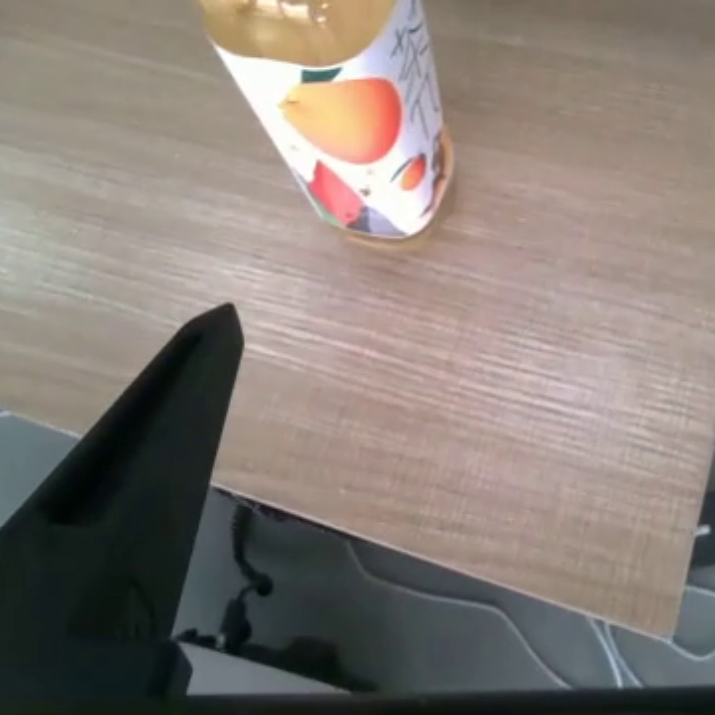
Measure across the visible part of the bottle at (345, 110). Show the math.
Physical size ≈ 6.6 cm
Opposite edges: (264, 127), (437, 93)
Size in the image = √((437 - 264)² + (127 - 93)²) = 176 px
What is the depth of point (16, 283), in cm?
34.9
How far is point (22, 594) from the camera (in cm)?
6.4
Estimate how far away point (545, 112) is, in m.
0.343
